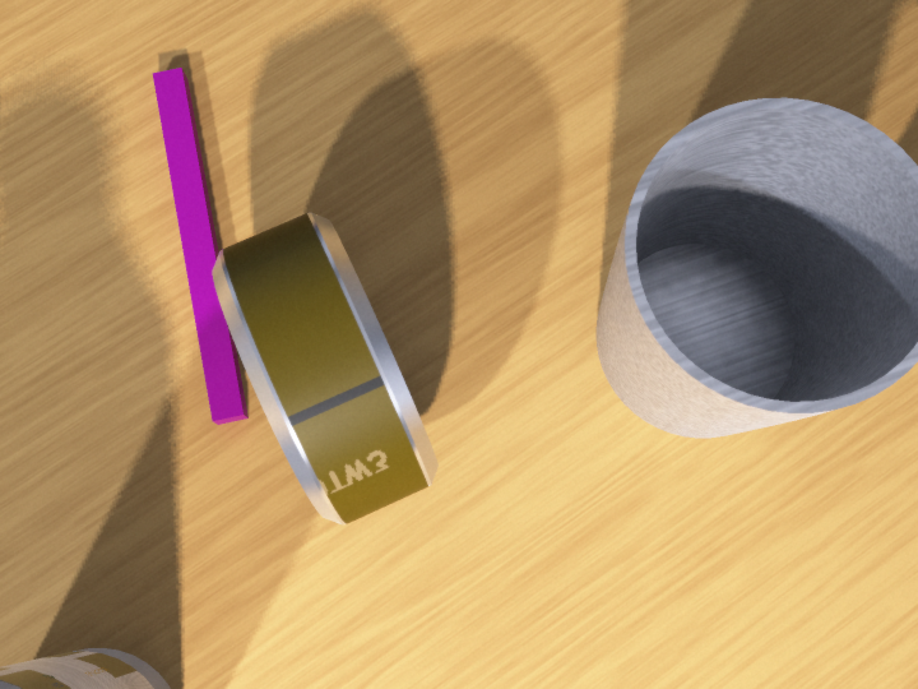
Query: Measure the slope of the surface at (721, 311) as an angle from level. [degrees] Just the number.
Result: 0
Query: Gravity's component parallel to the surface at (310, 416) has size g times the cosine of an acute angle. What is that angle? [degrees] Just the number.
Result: 67
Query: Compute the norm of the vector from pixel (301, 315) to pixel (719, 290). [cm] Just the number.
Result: 15
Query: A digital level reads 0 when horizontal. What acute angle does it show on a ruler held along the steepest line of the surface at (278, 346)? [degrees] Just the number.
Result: 1
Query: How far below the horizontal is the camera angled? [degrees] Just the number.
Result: 78
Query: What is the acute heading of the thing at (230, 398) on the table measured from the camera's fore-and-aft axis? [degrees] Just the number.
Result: 14
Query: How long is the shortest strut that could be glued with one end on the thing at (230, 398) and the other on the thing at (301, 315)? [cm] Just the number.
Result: 1
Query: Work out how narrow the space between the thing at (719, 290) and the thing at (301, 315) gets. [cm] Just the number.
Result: 6
